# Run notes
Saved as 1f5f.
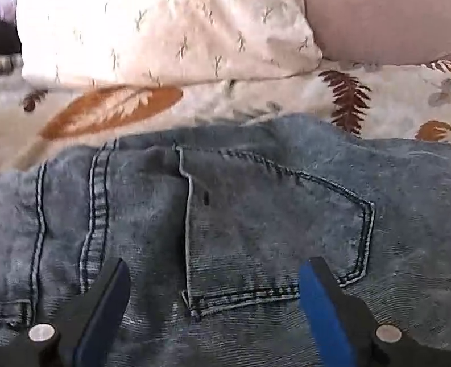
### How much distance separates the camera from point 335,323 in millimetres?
about 81 mm

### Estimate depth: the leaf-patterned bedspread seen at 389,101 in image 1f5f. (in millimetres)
about 382 mm

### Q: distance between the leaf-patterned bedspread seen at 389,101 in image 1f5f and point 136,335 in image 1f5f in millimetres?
about 381 mm

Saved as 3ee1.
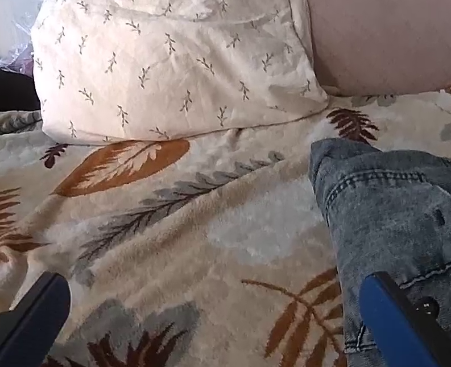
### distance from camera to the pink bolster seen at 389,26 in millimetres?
about 469 mm

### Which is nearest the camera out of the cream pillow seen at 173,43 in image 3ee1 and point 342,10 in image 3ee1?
the cream pillow seen at 173,43 in image 3ee1

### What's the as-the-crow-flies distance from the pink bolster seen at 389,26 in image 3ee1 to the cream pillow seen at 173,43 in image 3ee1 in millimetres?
about 344 mm

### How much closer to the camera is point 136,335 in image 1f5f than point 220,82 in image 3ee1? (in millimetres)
270 mm

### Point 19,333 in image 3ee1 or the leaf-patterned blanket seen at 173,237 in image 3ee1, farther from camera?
the leaf-patterned blanket seen at 173,237 in image 3ee1

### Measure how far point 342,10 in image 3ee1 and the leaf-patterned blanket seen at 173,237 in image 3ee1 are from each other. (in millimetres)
about 419 mm

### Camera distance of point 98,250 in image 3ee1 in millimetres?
about 272 mm

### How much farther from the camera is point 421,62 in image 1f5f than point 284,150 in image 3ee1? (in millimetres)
144 mm

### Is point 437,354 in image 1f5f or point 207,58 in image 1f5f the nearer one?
point 437,354 in image 1f5f

